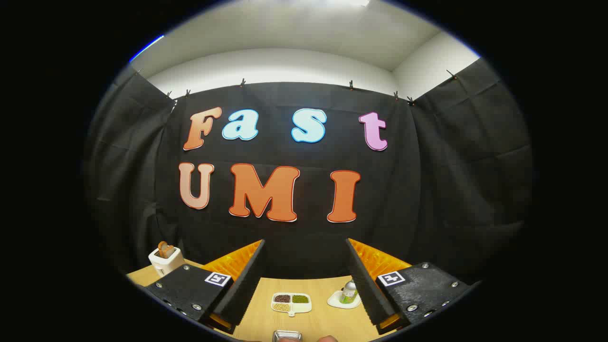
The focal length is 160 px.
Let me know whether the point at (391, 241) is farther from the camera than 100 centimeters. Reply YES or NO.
NO.
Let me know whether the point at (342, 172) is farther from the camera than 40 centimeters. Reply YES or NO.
YES.
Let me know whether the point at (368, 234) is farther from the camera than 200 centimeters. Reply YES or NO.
NO.
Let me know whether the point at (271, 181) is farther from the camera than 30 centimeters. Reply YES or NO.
YES.
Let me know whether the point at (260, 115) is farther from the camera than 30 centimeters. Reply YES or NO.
YES.
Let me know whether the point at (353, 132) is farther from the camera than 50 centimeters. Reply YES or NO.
YES.
